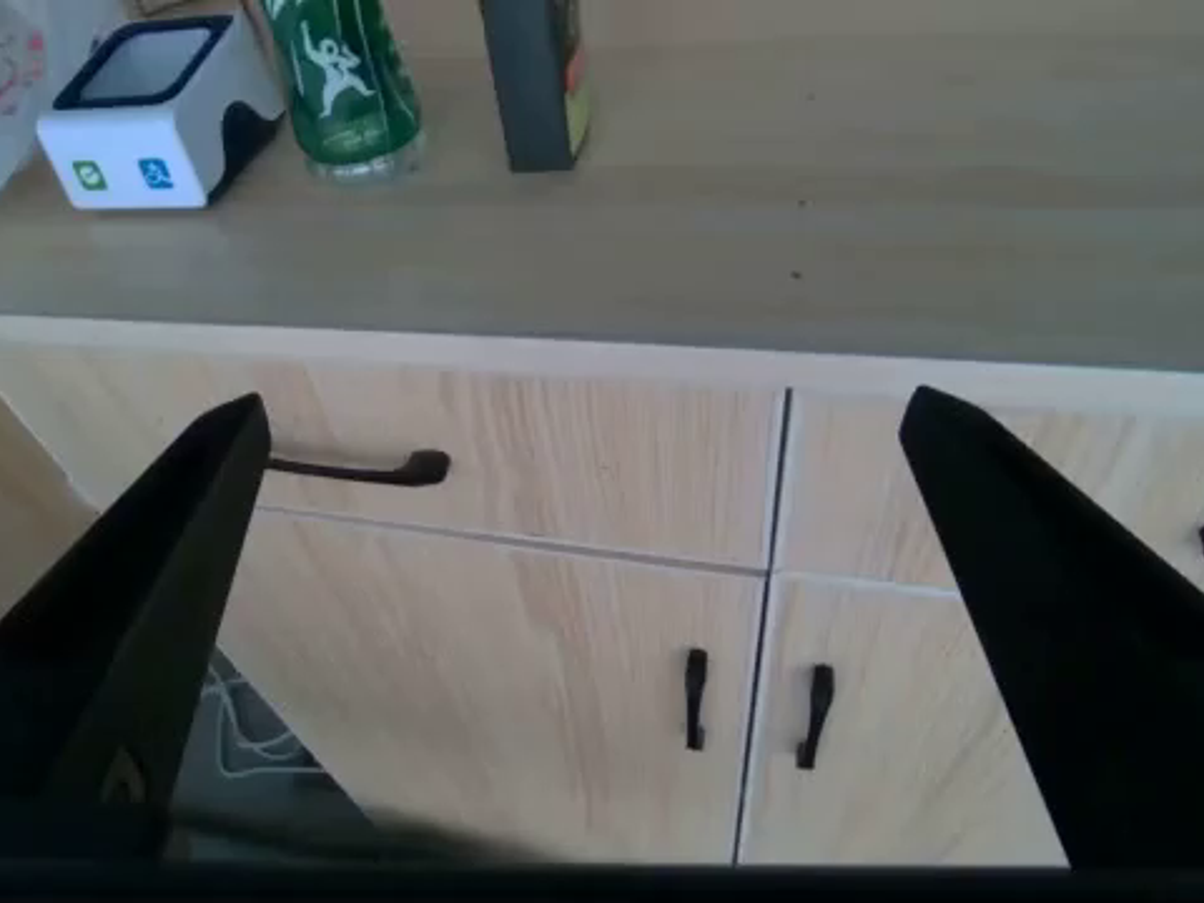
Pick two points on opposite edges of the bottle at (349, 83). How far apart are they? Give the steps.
Physical size ≈ 6.1 cm
Edges: (291, 98), (405, 69)
Apparent size = √((405 − 291)² + (98 − 69)²) = 118 px
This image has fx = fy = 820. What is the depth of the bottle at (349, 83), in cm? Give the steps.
Distance from the camera = focal length × physical size ÷ apparent size = 820 × 6.1 ÷ 118 = 42.4 cm
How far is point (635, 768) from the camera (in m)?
0.64
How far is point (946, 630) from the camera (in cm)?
44.2
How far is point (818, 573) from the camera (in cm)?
42.1
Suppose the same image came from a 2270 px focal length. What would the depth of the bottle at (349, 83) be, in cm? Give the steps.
Distance from the camera = focal length × physical size ÷ apparent size = 2270 × 6.1 ÷ 118 = 117.3 cm
